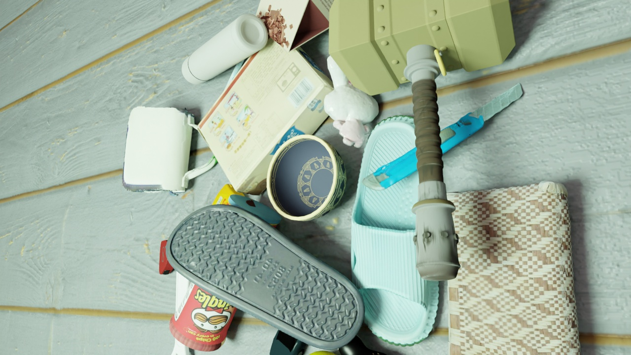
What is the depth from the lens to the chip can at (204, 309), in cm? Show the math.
Edge pixels: (255, 200), (185, 346)
Physical size across the line of sight: about 23.7 cm
Size in the image = sqrt((255 - 185)^2 + (346 - 200)^2) = 162 px
Focal length: about 450 px
Distance from the camera = focal length * physical size / size in the image = 450 * 23.7 / 162 = 65.8 cm
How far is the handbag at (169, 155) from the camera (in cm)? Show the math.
Edge pixels: (124, 159), (216, 159)
Physical size across the line of sight: about 16.2 cm
Size in the image = 216 - 124 = 92 px
Distance from the camera = focal length * physical size / size in the image = 450 * 16.2 / 92 = 79.2 cm
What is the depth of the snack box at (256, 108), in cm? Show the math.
Edge pixels: (321, 71), (226, 177)
Physical size across the line of sight: about 21.4 cm
Size in the image = sqrt((321 - 226)^2 + (177 - 71)^2) = 142 px
Distance from the camera = focal length * physical size / size in the image = 450 * 21.4 / 142 = 67.8 cm
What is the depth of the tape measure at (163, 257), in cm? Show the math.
Edge pixels: (161, 241), (168, 274)
Physical size across the line of sight: about 5.8 cm
Size in the image = sqrt((168 - 161)^2 + (274 - 241)^2) = 34 px
Distance from the camera = focal length * physical size / size in the image = 450 * 5.8 / 34 = 76.8 cm
